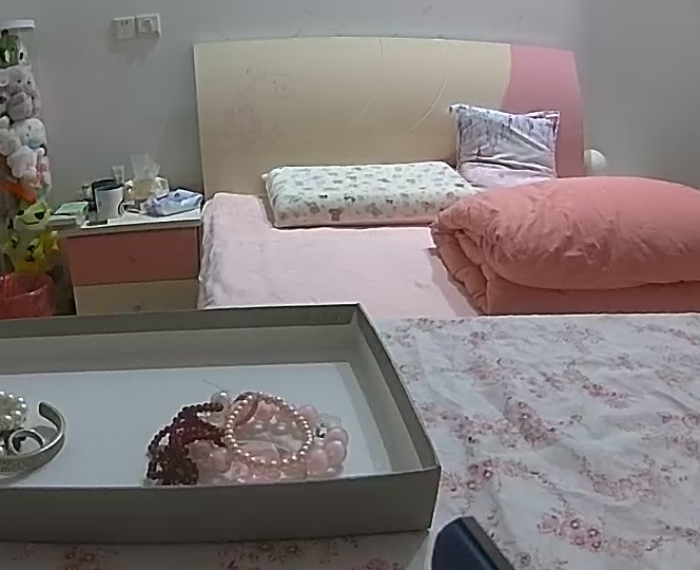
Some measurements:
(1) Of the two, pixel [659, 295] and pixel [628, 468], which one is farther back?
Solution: Pixel [659, 295].
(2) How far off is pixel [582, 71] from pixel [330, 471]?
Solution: Around 2.57 meters.
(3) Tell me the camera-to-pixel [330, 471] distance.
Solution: Around 0.33 meters.
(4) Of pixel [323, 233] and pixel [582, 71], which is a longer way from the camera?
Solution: Pixel [582, 71].
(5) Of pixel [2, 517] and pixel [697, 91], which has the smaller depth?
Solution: Pixel [2, 517].
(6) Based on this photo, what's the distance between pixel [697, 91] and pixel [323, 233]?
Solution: Around 2.02 meters.
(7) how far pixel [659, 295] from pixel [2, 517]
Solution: Around 1.36 meters.
